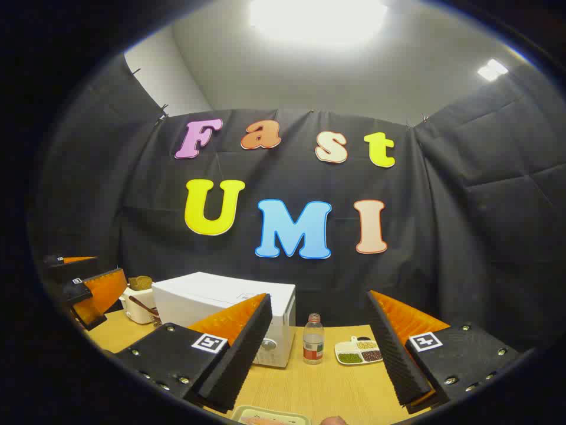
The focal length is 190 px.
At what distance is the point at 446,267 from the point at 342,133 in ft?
3.288

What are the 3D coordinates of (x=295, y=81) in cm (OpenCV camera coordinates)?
(6.1, -198.9, 196.3)

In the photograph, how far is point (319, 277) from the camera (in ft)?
2.670

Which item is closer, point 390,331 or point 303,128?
point 390,331

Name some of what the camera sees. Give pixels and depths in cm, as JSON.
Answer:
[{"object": "small bottle", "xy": [313, 345], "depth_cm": 39.2}]

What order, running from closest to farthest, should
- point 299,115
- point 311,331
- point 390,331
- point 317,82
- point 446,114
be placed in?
point 390,331 < point 311,331 < point 446,114 < point 299,115 < point 317,82

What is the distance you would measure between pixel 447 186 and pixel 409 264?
18.70 inches

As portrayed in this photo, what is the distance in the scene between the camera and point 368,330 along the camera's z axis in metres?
0.586

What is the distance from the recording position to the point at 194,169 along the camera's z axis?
3.288 ft

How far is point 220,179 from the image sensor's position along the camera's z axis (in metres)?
0.981

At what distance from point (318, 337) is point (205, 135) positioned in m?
1.293

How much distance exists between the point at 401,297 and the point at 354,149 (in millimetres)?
948

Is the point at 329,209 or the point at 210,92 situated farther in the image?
the point at 210,92

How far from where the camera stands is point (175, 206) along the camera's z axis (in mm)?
951

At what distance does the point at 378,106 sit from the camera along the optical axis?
6.766 feet

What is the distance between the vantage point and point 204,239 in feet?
2.987

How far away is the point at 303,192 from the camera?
921 millimetres

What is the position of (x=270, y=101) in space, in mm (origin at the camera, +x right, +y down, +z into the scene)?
(-263, -1861, 2370)
